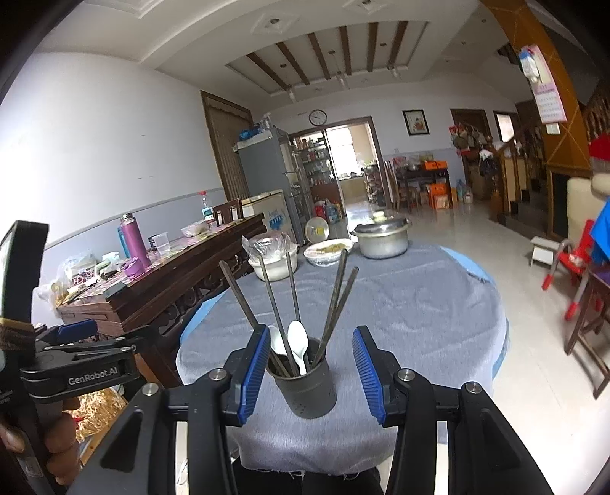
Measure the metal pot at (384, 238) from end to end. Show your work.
True size ≈ 19.5 cm
Opposite edges: (351, 232), (408, 237)
Size in the image = √((408 − 351)² + (237 − 232)²) = 57 px
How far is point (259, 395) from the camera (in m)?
0.350
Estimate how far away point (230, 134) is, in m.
2.923
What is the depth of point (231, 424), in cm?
6.3
